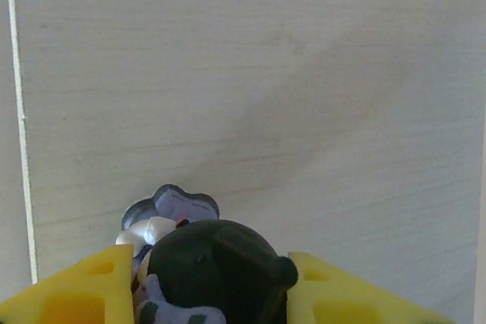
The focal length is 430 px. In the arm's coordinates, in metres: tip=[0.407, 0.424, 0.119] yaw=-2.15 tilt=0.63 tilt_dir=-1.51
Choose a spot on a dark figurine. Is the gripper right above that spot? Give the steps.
Dark figurine: pixel (213, 298)
Where the gripper would land: (154, 229)
Error right in the picture ~ -0.012 m (measured in the arm's xy plane; from this camera angle, the point appears right of the landing spot)
Error up in the picture ~ 0.007 m (measured in the arm's xy plane; from this camera angle, the point appears below the landing spot)
Picture right, in the arm's axes = (cos(yaw), sin(yaw)) = (cos(-2.15), sin(-2.15)) = (-0.547, -0.837)
Picture up, in the arm's axes = (-sin(yaw), cos(yaw)) = (0.837, -0.547)
Move = error right * picture right + error up * picture up = -0.012 * (-0.547, -0.837) + 0.007 * (0.837, -0.547) = (0.012, 0.006) m
New position = tip + move = (0.407, 0.424) + (0.012, 0.006) = (0.419, 0.430) m
Distance to move = sqrt(0.012**2 + 0.006**2) = 0.013 m
Lined up (within 0.02 m)? 0.013 < 0.02, so yes
